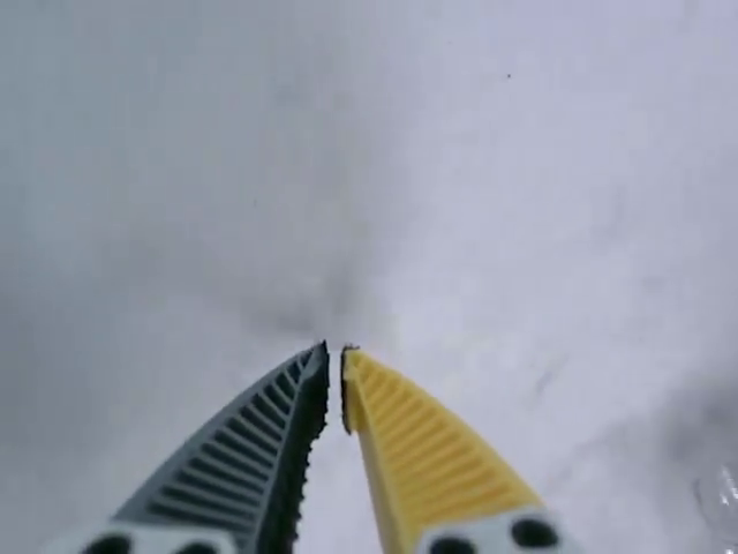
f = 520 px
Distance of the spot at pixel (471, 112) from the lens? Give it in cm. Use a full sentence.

The distance from the camera to the spot at pixel (471, 112) comes out to 13.0 centimeters.

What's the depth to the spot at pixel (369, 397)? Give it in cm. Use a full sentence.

The camera depth at the spot at pixel (369, 397) is 11.4 centimeters.

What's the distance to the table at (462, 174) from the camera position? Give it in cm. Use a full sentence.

The camera depth at the table at (462, 174) is 13.3 centimeters.

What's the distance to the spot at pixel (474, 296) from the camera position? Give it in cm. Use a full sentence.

The spot at pixel (474, 296) lies at roughly 14.0 centimeters from the camera.

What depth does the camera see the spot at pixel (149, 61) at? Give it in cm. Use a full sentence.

The range from the camera to the spot at pixel (149, 61) is 12.4 centimeters.

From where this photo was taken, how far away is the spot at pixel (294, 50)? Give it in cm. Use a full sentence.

The range from the camera to the spot at pixel (294, 50) is 12.5 centimeters.

